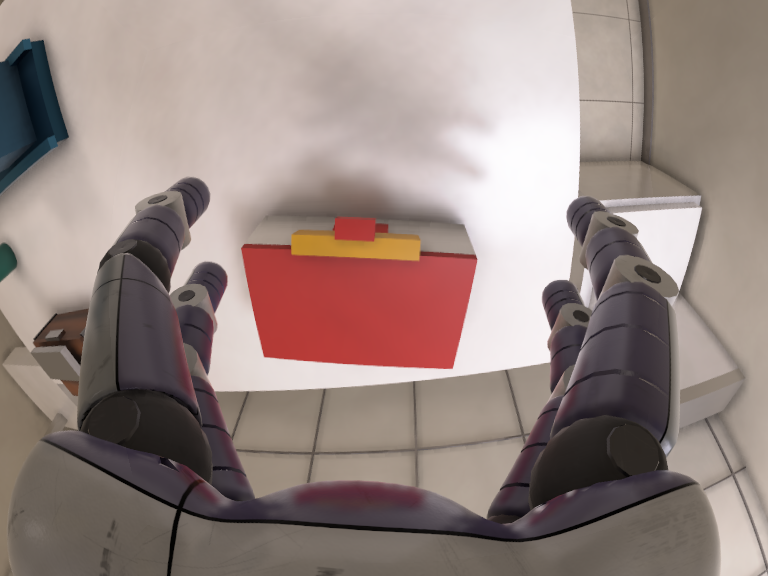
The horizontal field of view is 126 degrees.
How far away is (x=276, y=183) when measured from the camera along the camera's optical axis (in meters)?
0.318

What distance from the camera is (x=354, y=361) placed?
351 millimetres

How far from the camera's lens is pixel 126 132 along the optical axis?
0.912 ft

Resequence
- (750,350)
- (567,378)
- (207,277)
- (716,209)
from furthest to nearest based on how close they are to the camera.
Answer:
1. (716,209)
2. (750,350)
3. (207,277)
4. (567,378)

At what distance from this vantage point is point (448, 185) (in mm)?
315

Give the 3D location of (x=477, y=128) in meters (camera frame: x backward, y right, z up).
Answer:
(-0.281, 0.083, 0.142)

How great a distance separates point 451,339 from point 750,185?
92.8 cm

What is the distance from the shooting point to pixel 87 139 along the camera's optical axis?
0.277m

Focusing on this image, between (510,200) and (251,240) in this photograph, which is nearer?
(251,240)

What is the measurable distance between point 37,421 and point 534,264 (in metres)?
1.830

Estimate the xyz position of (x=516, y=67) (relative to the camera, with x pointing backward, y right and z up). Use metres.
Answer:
(-0.246, 0.114, 0.190)

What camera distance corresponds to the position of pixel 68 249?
0.363 m

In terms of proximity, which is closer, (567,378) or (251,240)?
(567,378)

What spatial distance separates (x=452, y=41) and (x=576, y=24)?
0.976m

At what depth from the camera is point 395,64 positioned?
0.252 meters

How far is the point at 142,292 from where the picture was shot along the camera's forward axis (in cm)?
8.3

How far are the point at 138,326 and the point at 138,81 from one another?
0.337 meters

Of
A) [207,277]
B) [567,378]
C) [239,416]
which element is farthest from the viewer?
[239,416]

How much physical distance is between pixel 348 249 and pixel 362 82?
0.145 metres

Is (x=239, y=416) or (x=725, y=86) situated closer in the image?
(x=725, y=86)

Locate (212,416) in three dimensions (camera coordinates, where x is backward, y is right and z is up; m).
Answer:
(-0.121, -0.068, -0.051)

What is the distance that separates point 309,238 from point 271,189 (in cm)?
9.7

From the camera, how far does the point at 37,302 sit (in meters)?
0.430
